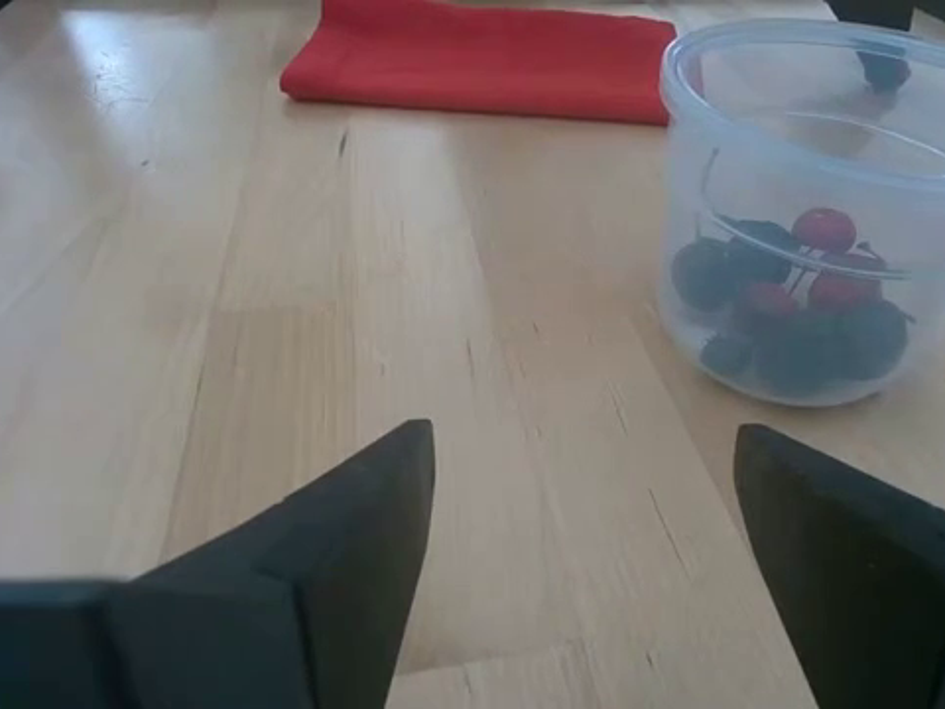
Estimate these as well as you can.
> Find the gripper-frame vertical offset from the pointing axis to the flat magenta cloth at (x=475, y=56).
Up by 0.091 meters
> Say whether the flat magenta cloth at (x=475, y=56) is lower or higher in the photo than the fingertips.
Higher
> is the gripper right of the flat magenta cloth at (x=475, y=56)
Yes
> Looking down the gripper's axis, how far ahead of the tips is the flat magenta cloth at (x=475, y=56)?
0.324 meters
